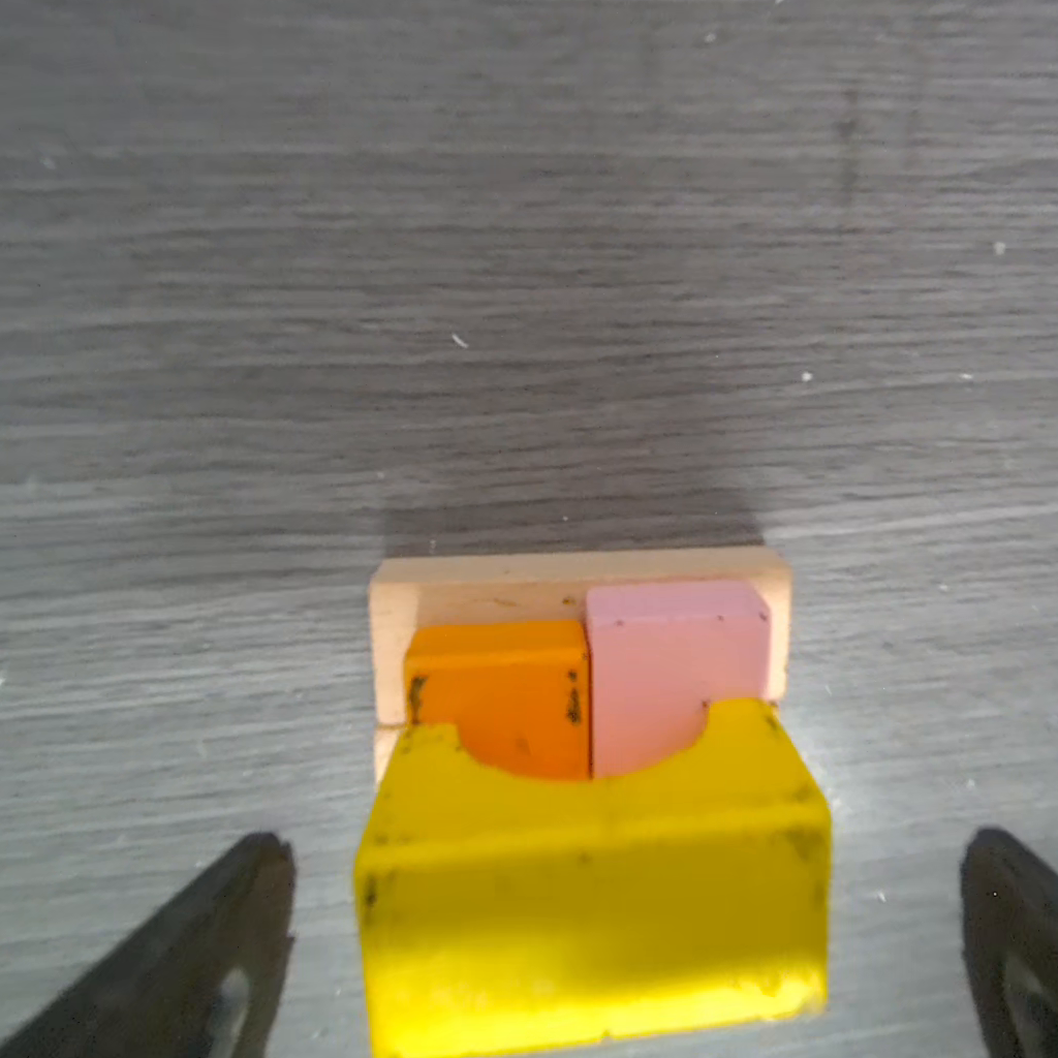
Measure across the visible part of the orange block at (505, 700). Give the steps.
Real size ≈ 2.8 cm
Endpoints: (406, 702), (589, 699)
Size in pixels = √((589 - 406)² + (702 - 699)²) = 183 px
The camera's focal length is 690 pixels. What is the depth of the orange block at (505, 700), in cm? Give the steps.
Distance from the camera = focal length · real size / size in pixels = 690 · 2.8 / 183 = 10.6 cm
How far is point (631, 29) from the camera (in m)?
0.12
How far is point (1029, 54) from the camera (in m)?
0.13
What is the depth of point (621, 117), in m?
0.12
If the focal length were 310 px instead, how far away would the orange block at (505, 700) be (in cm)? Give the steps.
Distance from the camera = focal length · real size / size in pixels = 310 · 2.8 / 183 = 4.7 cm
